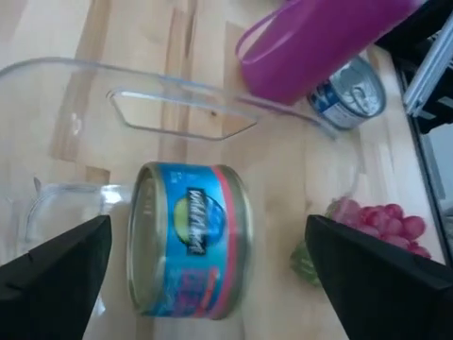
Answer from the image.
- Fingertips to the blue-labelled tin can at (191, 239): how far? A rough figure will do. Reply in plain English.
- From the fingertips, the distance to the blue-labelled tin can at (191, 239) comes to 2 cm.
